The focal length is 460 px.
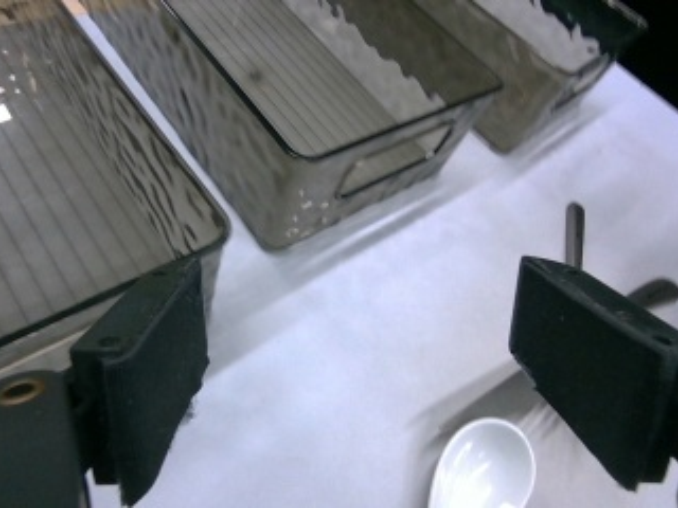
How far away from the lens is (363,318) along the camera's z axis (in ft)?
0.813

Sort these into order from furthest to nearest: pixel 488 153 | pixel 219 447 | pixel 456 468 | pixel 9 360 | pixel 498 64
pixel 488 153 → pixel 498 64 → pixel 456 468 → pixel 219 447 → pixel 9 360

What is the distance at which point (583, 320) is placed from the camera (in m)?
0.080

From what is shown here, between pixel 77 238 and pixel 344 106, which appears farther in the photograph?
pixel 344 106

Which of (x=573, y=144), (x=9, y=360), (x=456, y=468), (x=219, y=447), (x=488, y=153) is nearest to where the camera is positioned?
(x=9, y=360)

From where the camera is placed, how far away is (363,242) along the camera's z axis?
10.82 inches

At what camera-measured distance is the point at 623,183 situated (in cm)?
38.9

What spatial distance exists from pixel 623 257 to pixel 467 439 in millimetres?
203

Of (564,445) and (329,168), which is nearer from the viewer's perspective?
(329,168)

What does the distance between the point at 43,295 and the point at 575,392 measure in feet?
0.696

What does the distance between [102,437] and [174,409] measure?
0.018 m

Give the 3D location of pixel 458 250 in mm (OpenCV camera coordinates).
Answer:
(76, -2, 294)

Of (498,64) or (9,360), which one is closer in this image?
(9,360)

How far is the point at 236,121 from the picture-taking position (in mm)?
212

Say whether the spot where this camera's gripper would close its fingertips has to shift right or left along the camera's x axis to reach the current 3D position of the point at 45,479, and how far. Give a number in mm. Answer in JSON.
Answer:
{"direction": "left", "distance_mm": 37}

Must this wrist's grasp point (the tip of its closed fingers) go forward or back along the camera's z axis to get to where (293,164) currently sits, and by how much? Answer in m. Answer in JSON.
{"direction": "forward", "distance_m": 0.078}

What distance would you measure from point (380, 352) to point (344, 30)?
242mm

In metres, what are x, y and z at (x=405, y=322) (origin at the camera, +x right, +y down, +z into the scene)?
(0.036, 0.038, 0.254)

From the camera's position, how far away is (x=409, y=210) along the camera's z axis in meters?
0.300

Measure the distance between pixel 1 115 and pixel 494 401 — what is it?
0.309 m

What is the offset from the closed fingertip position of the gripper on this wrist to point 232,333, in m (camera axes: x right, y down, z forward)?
(-0.058, 0.031, 0.107)

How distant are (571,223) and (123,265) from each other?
29.8cm

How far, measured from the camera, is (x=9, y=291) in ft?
0.653

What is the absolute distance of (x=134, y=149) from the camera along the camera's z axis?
20.4cm

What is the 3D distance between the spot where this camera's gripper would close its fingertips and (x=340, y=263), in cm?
14.8

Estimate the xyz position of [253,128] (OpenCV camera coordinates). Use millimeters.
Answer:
(-38, -56, 203)

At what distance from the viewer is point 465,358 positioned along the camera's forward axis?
25.3 cm
